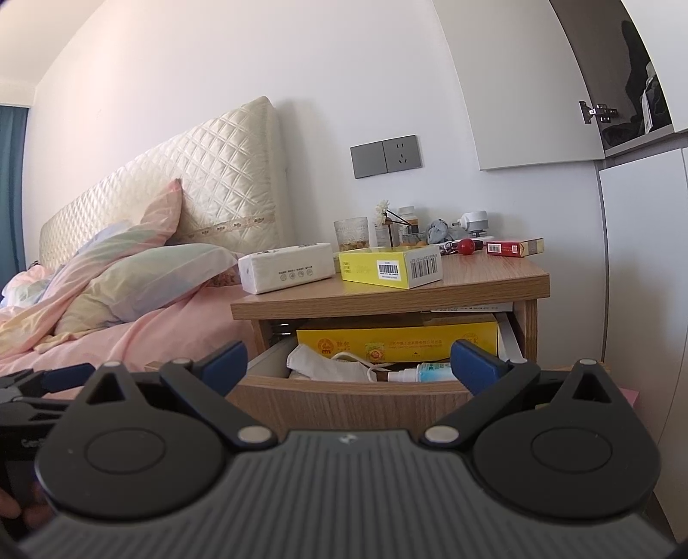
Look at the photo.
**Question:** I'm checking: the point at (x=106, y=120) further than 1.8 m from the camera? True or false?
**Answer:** False

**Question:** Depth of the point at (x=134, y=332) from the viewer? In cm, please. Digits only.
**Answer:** 37.6

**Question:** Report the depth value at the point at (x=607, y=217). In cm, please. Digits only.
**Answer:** 59.2

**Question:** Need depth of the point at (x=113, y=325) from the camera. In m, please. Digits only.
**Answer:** 0.427

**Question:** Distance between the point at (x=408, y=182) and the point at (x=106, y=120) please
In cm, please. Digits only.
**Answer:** 144.1

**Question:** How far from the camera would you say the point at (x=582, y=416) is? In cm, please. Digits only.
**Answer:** 5.4

